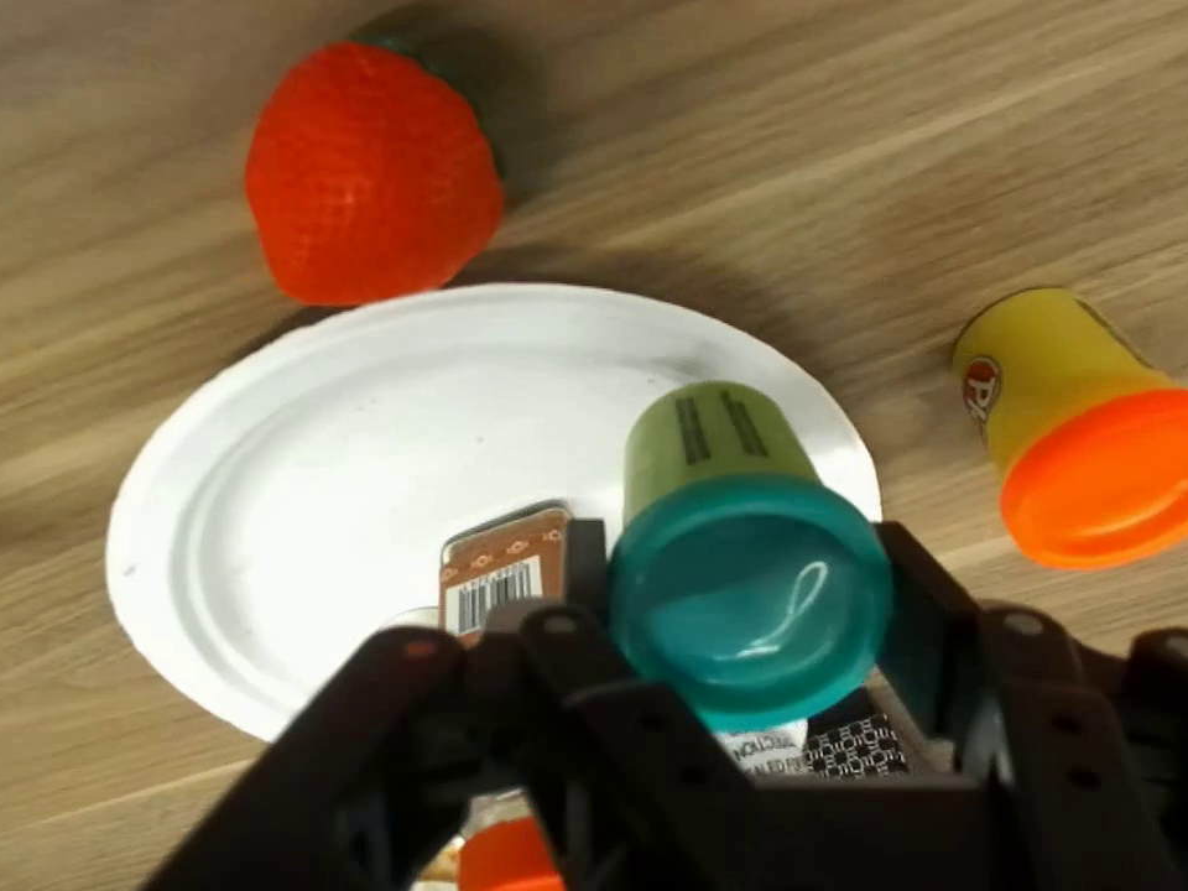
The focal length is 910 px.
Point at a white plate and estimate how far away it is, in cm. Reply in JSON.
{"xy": [432, 412], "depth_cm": 23.9}
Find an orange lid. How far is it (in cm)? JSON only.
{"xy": [1130, 474], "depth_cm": 20.2}
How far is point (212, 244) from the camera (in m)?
0.202
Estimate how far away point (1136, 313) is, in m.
0.238
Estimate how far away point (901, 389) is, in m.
0.250
